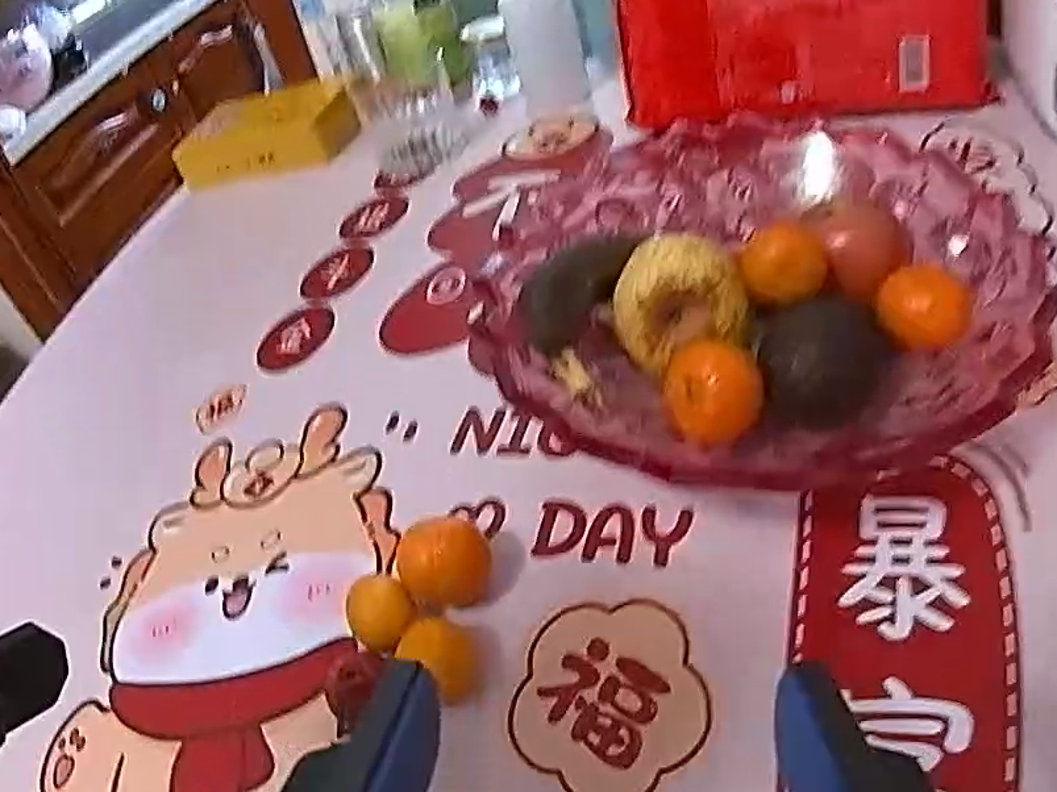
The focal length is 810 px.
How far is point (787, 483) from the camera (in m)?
0.277
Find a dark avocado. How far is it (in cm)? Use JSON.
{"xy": [825, 355], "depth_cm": 33.3}
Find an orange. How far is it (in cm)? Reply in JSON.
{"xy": [708, 386], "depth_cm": 33.1}
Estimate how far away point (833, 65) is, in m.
0.520
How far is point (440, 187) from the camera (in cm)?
59.0
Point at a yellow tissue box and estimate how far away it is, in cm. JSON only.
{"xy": [299, 124], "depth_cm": 63.8}
